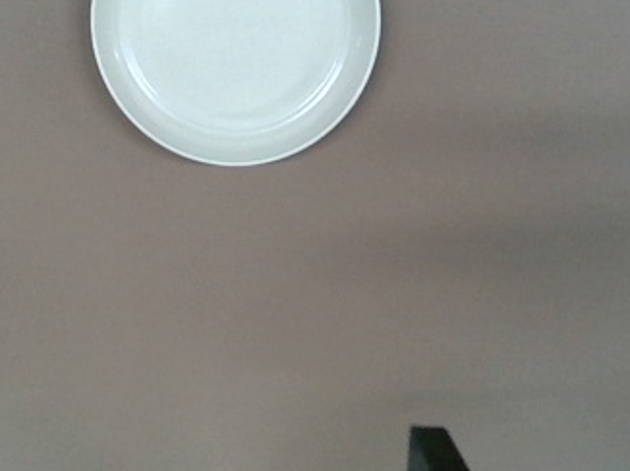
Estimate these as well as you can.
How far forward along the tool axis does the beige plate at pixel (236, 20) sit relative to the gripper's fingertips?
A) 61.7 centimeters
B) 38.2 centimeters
B
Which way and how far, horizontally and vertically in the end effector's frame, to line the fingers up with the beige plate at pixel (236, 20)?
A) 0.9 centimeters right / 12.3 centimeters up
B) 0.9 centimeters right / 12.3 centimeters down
A
